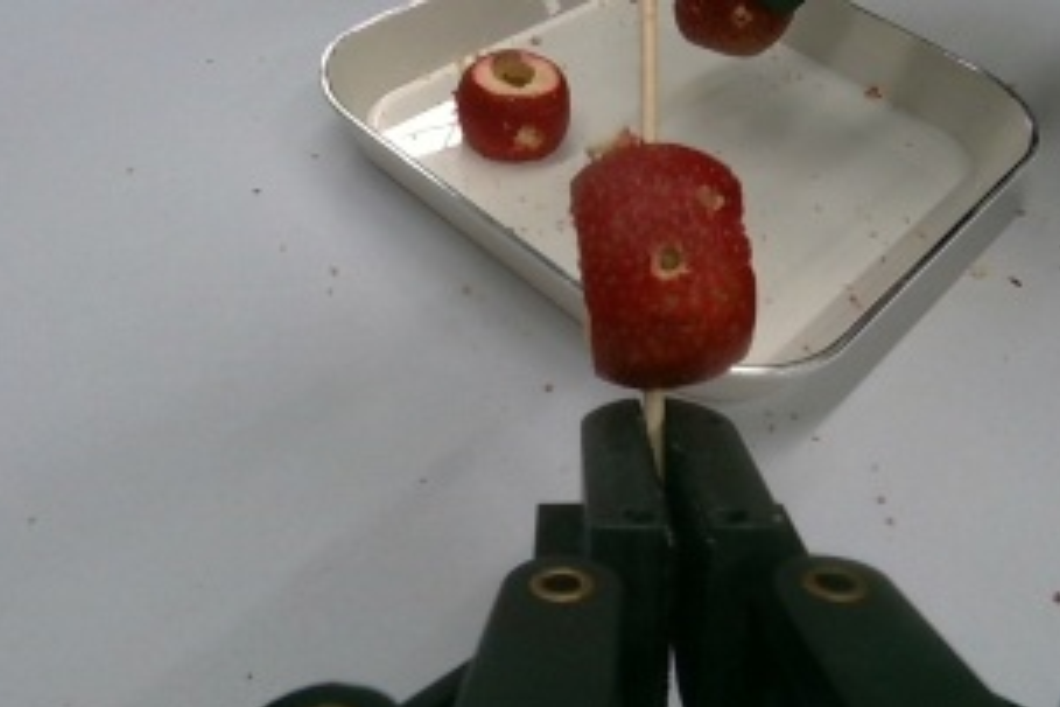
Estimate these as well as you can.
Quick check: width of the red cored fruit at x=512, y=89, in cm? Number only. 2.7
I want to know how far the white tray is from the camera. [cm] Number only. 21.8
